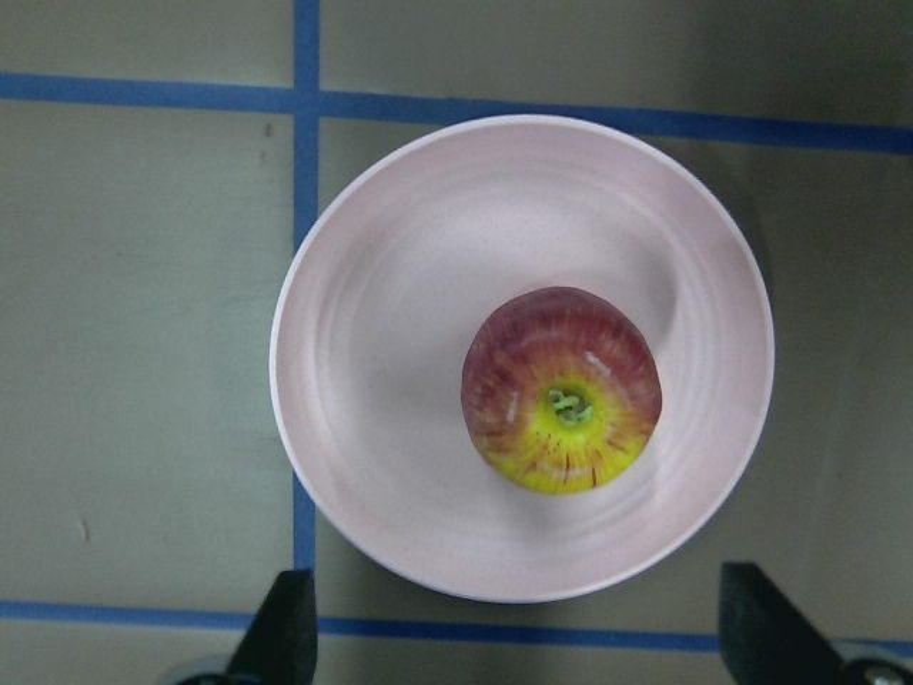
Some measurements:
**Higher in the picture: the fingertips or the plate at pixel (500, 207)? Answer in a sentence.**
The plate at pixel (500, 207) is higher in the picture.

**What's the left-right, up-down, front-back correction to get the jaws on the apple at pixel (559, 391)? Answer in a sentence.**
In the tool frame, the apple at pixel (559, 391) is offset from the fingertips by 2.1cm to the right, 3.6cm up and 6.2cm forward.

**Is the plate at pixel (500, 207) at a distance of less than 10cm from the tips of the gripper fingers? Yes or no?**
No

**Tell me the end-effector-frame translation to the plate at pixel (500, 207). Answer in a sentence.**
The gripper should go 0.4cm to the right, 10.1cm up and 11.6cm forward.

